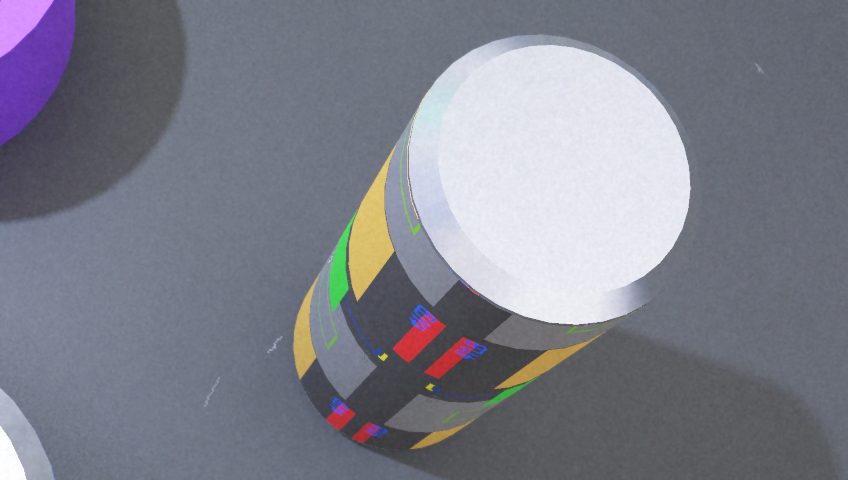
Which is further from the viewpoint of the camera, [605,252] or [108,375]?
[108,375]

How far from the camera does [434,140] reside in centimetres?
22.0

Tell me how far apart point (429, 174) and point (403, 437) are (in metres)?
0.115

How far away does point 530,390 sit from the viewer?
35.4 centimetres

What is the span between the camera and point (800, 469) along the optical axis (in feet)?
1.200

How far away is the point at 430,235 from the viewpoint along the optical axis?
218 millimetres

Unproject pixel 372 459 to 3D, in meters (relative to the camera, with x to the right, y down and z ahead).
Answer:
(-0.013, 0.056, 0.337)

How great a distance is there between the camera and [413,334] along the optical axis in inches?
9.85

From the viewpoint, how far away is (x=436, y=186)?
0.715 ft

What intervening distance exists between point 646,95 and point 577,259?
0.034 metres

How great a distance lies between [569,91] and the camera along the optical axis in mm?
229

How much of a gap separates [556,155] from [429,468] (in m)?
0.138

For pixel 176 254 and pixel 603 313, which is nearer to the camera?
pixel 603 313

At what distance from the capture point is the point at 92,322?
0.331m

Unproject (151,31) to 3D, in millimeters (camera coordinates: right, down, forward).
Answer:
(-74, -56, 359)

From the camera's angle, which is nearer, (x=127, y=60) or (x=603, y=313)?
(x=603, y=313)

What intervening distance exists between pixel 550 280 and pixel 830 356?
19.0 cm
